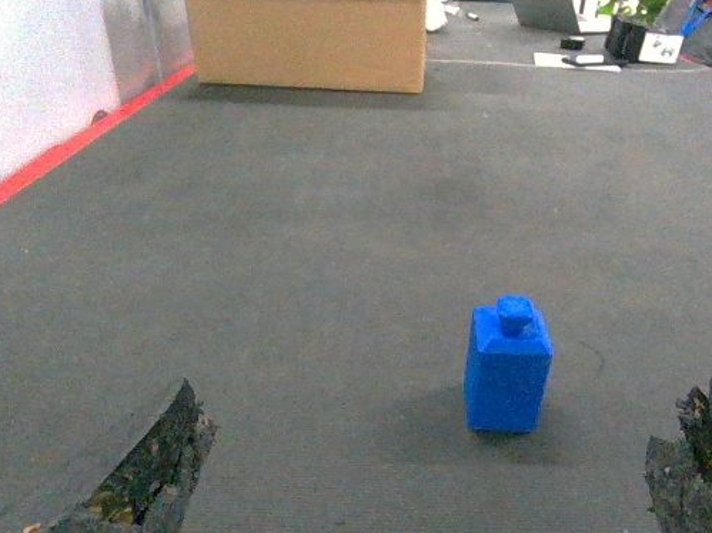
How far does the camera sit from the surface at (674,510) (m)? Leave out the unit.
0.083
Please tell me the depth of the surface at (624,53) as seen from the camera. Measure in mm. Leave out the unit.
1535
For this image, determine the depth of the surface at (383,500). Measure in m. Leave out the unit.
0.337
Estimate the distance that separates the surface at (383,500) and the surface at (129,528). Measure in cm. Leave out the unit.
28.7
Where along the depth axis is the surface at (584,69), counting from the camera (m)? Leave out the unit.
1.424
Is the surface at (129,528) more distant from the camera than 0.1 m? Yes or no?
no
